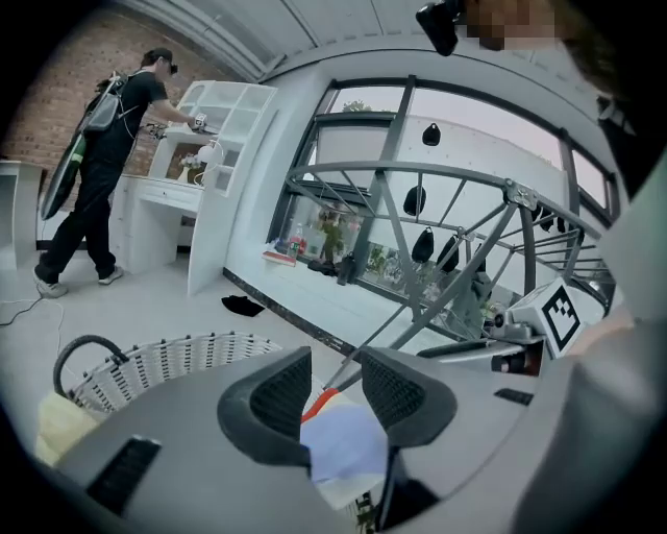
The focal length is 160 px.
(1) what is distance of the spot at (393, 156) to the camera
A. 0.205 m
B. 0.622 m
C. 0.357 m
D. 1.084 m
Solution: D.
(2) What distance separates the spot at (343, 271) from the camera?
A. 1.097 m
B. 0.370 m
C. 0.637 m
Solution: A.
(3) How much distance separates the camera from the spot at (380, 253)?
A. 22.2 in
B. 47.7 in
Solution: B.
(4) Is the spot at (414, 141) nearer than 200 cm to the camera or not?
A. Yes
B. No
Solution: A.
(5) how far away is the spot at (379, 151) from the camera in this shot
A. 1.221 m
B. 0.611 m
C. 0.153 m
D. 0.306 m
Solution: A.
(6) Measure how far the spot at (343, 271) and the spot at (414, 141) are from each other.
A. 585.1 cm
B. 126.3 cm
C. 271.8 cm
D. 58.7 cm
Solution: B.
